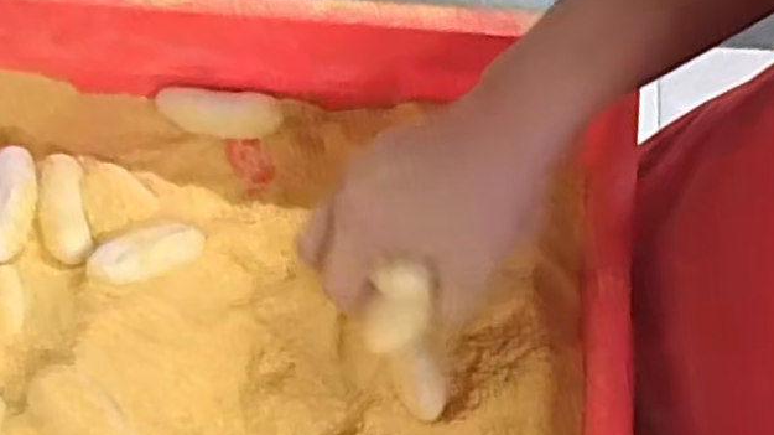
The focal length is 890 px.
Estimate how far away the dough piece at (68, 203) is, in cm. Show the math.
Endpoints: (53, 154), (69, 267)
True size ≈ 6.6 cm
Apparent size = √((69 − 53)² + (267 − 154)²) = 114 px
Depth = focal length × true size ÷ apparent size = 890 × 6.6 ÷ 114 = 51.5 cm
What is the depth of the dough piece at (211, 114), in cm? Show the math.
Endpoints: (156, 109), (282, 120)
True size ≈ 8.0 cm
Apparent size = √((282 − 156)² + (120 − 109)²) = 126 px
Depth = focal length × true size ÷ apparent size = 890 × 8.0 ÷ 126 = 56.5 cm
